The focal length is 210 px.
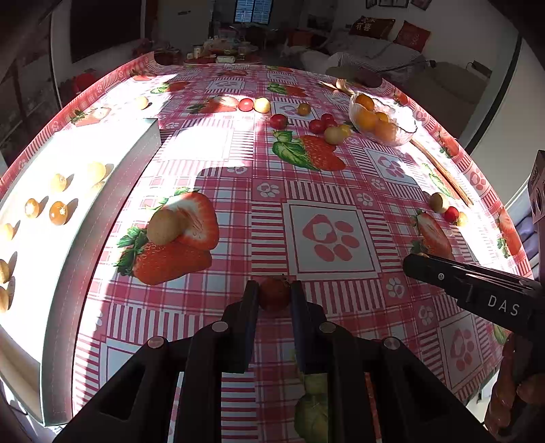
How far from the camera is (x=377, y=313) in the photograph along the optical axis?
0.426 feet

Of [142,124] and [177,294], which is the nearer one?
[177,294]

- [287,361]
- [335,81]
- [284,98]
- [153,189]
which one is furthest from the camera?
[335,81]

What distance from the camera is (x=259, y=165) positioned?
198 mm

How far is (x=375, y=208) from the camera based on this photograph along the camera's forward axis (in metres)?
0.190

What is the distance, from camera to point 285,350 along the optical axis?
4.31 inches

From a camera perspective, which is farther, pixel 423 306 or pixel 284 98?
pixel 284 98

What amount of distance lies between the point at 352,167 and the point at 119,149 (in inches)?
10.88

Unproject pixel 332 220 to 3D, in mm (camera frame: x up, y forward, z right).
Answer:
(10, 172, 49)

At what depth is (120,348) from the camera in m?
0.088

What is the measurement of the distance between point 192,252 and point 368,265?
0.131 meters

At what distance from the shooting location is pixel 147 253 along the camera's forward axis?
129 millimetres

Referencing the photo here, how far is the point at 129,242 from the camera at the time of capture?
12.9 cm

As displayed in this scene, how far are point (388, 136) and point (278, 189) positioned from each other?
0.682 ft

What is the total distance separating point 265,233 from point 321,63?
1.889m

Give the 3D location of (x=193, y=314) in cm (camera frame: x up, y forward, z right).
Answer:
(-4.9, 11.3, -4.8)

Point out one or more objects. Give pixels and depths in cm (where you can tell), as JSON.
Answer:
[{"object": "white tray", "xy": [61, 239]}, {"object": "red cherry tomato", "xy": [274, 295], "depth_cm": 10.9}, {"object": "table", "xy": [341, 191], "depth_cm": 19.6}]

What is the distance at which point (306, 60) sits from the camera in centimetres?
169.9
